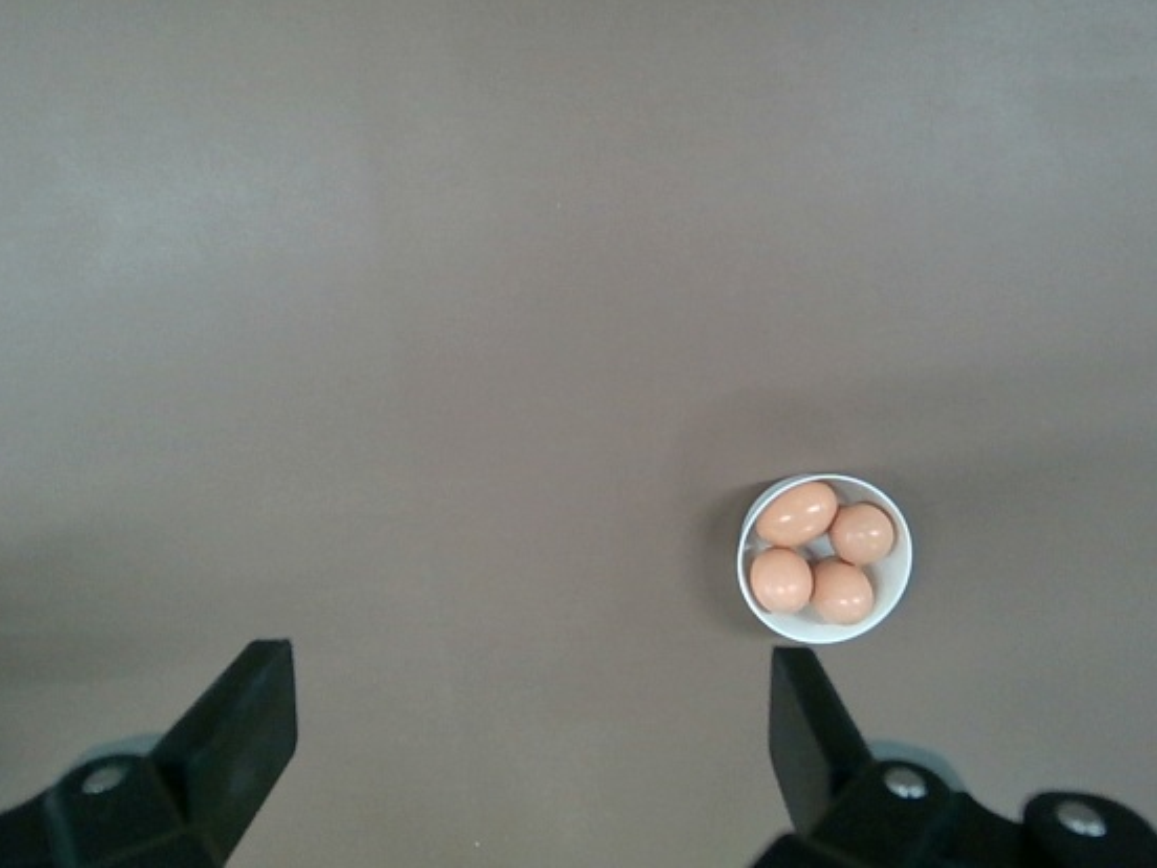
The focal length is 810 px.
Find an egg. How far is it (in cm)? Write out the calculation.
Pixel: (801, 512)
Opposite edges: (761, 536), (832, 495)
Span in the image = √((832 − 761)² + (536 − 495)²) = 82 px
Physical span ≈ 5.5 cm
Depth = focal length × physical span / span in the image = 810 × 5.5 / 82 = 54.3 cm
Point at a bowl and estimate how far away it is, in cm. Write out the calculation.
Pixel: (889, 575)
Opposite edges: (736, 559), (910, 559)
Span in the image = 910 − 736 = 174 px
Physical span ≈ 11.8 cm
Depth = focal length × physical span / span in the image = 810 × 11.8 / 174 = 54.9 cm
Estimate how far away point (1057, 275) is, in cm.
56.3
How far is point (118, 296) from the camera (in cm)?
55.5
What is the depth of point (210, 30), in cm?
53.2
